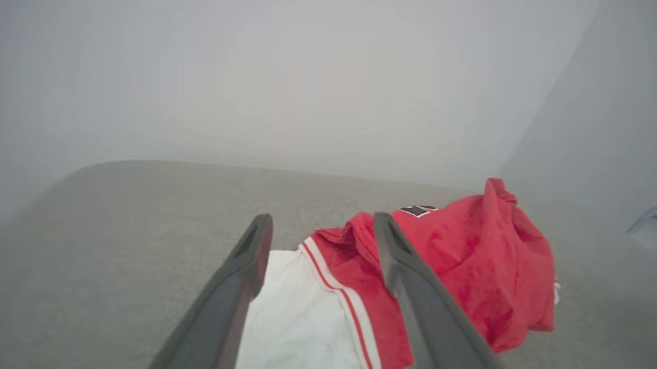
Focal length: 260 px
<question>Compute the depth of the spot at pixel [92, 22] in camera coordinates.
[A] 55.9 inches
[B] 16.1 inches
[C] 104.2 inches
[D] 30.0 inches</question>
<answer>B</answer>
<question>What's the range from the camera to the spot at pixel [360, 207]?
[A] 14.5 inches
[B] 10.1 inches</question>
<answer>A</answer>
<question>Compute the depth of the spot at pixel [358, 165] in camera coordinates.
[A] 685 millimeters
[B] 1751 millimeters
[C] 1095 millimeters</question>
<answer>A</answer>
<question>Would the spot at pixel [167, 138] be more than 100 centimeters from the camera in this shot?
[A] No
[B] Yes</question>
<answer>A</answer>
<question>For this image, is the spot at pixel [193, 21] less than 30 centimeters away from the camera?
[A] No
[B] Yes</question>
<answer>A</answer>
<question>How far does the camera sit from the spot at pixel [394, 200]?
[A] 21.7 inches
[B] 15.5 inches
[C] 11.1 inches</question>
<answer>B</answer>
